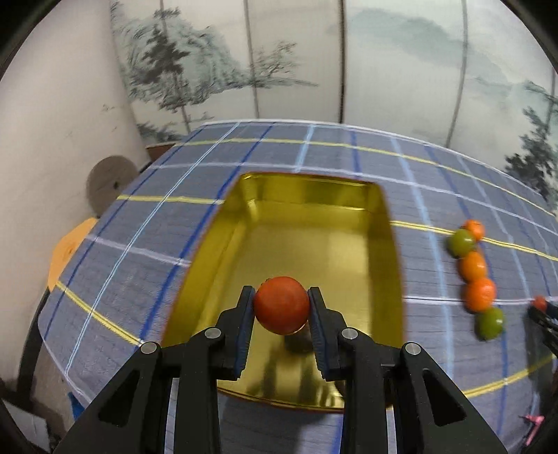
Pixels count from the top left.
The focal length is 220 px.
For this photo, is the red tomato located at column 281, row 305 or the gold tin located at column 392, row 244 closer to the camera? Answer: the red tomato
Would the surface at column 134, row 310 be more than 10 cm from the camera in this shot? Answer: yep
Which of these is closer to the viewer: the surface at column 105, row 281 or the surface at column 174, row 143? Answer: the surface at column 105, row 281
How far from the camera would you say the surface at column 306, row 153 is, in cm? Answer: 39 cm
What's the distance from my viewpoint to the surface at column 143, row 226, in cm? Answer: 28 cm
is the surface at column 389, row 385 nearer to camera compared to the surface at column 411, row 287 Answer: yep
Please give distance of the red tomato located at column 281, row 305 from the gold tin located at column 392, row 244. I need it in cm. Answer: 13 cm
